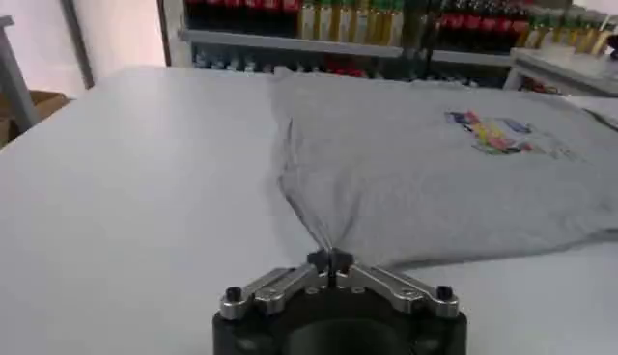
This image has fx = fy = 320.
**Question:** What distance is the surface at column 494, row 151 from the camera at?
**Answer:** roughly 0.405 m

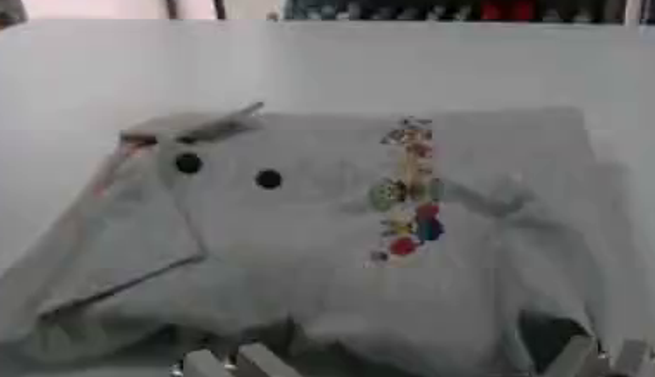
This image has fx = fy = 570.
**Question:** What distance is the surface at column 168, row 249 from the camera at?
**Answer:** roughly 0.273 m

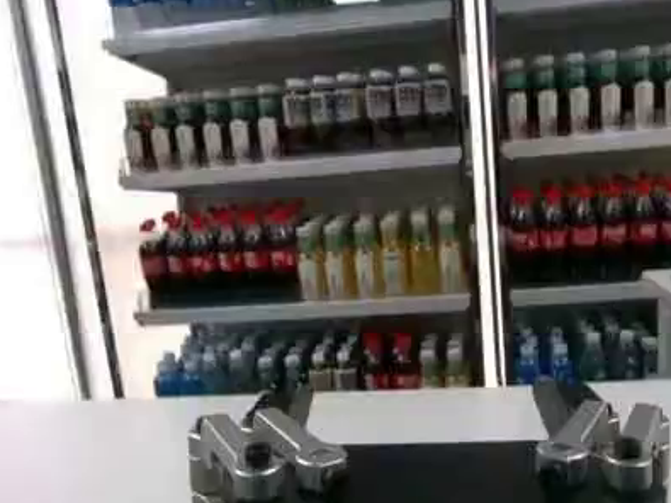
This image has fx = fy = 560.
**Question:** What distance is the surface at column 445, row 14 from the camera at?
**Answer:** roughly 1.349 m

